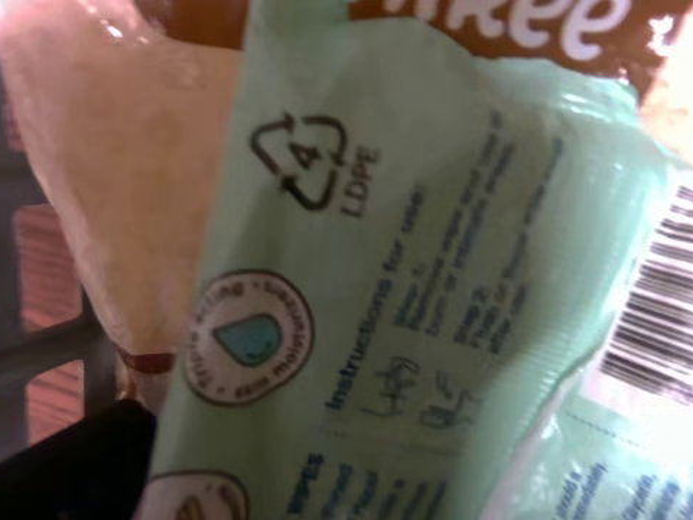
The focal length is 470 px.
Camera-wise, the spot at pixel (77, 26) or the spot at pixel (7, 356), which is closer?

the spot at pixel (77, 26)

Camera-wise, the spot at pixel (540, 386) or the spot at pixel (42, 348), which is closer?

the spot at pixel (540, 386)

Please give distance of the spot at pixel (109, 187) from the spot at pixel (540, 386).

6 centimeters

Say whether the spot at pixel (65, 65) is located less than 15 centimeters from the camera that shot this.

yes

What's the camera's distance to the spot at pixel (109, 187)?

7 centimeters

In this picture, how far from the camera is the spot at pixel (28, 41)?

7 centimeters

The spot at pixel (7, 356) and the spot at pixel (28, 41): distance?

6 centimeters

